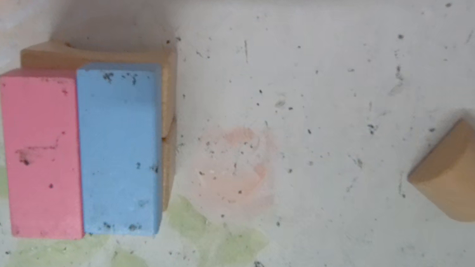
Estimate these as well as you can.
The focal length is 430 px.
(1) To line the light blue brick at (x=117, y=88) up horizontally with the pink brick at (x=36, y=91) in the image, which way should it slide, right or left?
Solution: Left.
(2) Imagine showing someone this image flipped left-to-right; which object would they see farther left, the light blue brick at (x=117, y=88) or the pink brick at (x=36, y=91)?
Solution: The light blue brick.
